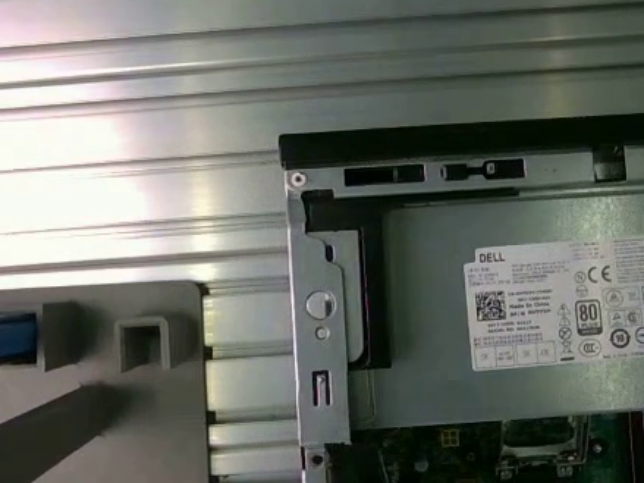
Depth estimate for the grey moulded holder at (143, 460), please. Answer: 35.1 cm
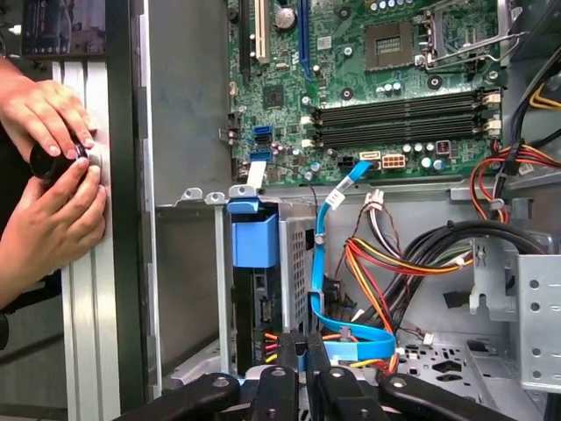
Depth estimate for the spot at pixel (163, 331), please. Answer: 24.7 cm
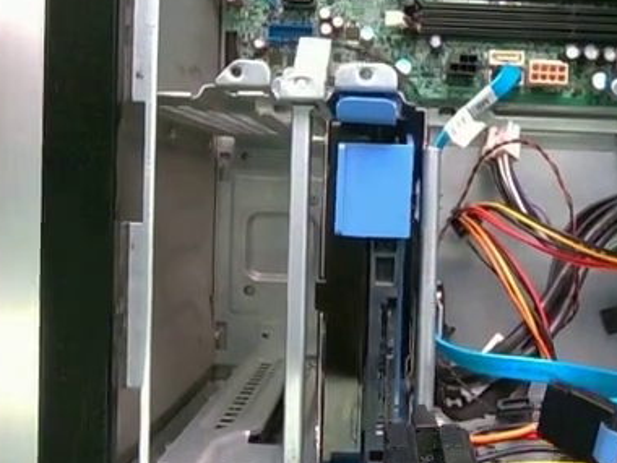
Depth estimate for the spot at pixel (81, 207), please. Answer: 17.4 cm
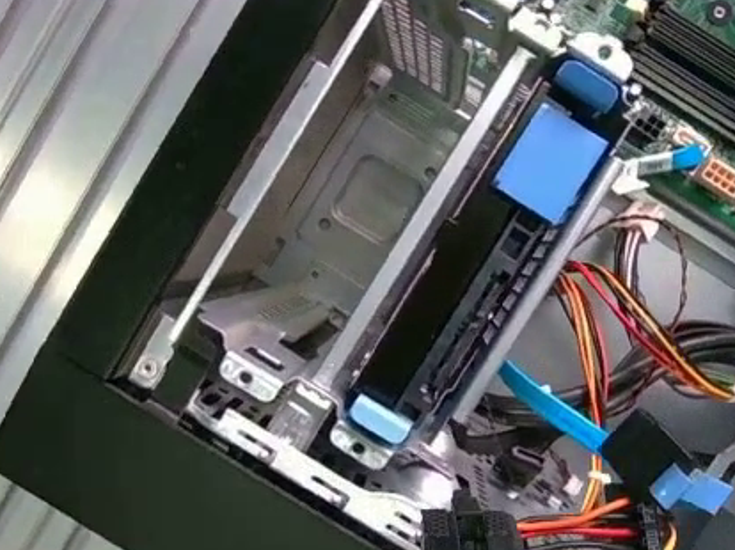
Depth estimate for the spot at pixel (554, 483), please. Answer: 33.7 cm
